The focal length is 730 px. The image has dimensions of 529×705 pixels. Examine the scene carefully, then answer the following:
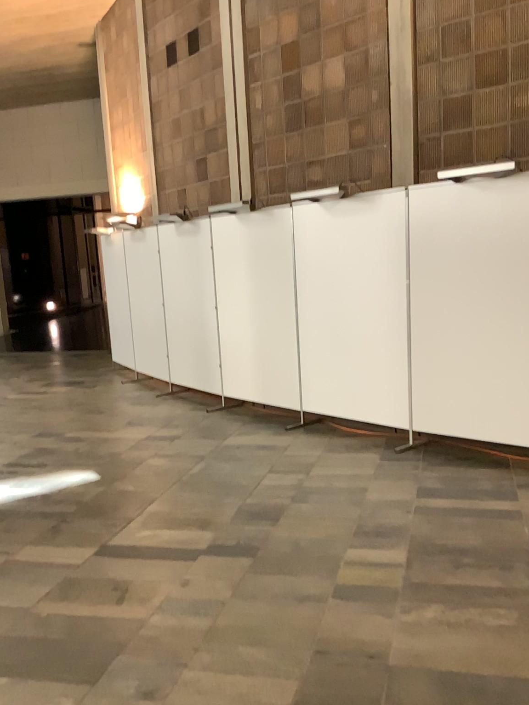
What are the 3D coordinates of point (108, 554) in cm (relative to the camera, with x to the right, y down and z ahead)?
(-84, 109, 390)

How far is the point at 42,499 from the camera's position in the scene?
483 cm

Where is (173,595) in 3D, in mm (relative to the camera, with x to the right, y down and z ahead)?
(-423, 1135, 3380)

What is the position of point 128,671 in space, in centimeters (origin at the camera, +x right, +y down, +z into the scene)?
(-52, 122, 277)

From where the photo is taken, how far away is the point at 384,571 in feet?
11.5

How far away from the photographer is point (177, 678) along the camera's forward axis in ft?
8.87

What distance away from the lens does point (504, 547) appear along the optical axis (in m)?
3.70

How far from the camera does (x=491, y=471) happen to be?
16.1 feet

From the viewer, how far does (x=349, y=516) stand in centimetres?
425

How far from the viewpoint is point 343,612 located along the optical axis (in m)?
3.14

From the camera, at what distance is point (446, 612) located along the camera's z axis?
10.1 ft

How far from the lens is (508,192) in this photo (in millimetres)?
4901

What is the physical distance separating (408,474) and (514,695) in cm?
245
